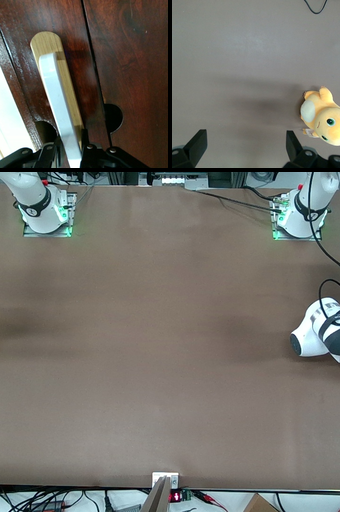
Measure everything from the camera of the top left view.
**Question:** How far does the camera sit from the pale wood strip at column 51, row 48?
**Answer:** approx. 13.3cm

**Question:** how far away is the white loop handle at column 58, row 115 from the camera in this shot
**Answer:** approx. 12.1cm

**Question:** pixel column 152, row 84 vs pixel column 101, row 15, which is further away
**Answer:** pixel column 152, row 84

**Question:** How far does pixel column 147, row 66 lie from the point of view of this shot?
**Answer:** approx. 15.5cm

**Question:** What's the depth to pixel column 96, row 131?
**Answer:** approx. 17.0cm

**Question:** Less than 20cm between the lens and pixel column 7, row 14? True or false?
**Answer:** true

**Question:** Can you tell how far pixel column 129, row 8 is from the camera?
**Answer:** approx. 13.6cm

